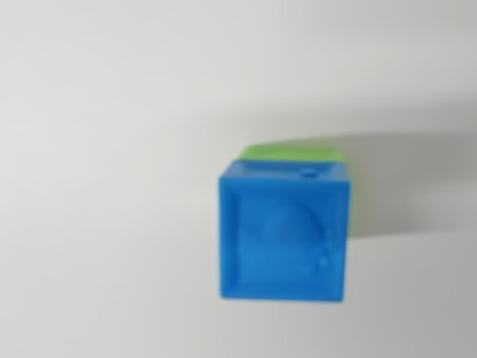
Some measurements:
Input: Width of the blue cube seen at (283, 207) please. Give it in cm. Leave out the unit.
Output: 5.2
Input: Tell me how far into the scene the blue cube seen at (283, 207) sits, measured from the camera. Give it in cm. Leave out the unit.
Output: 24.4
